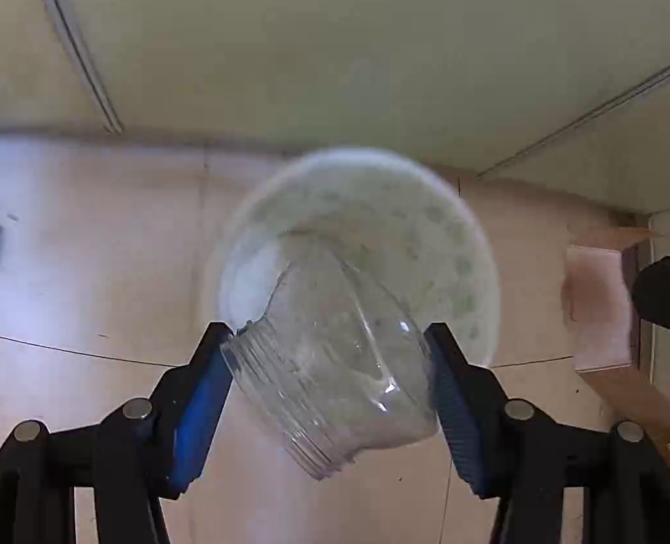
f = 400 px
farther one between point <632, 120> and point <2, 287>	Point <2, 287>
farther one between point <14, 370> and point <647, 124>	Point <14, 370>
farther one between point <350, 7> and point <548, 135>	Point <548, 135>
point <289, 36> distance from lens	179 mm
point <632, 120> / point <14, 370> distance	581 mm
